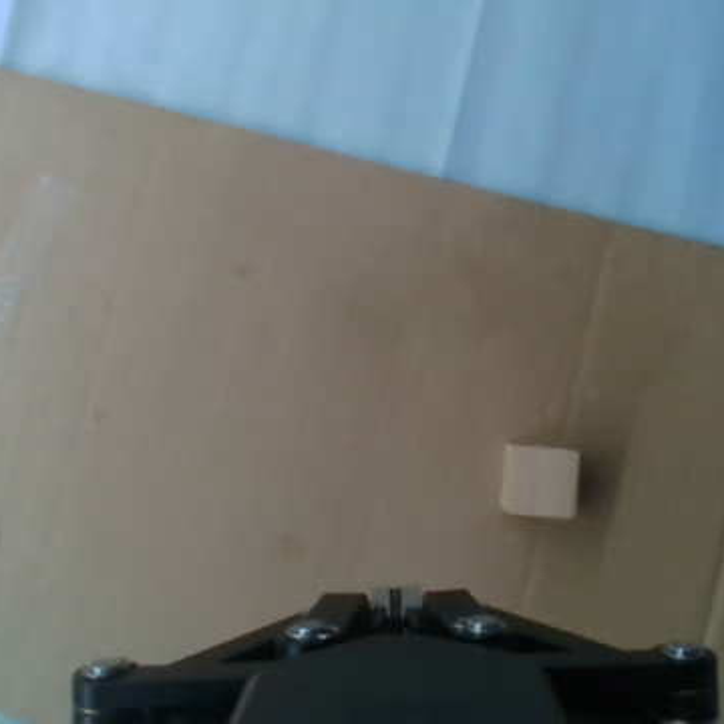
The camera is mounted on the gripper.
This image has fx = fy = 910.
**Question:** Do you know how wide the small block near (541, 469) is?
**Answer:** 3.2 centimetres

